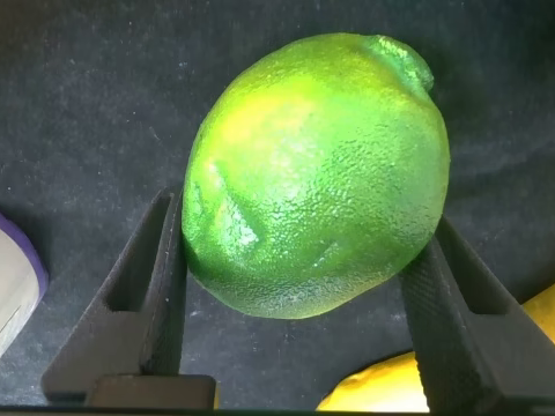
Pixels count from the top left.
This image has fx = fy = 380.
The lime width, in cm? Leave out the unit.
6.5
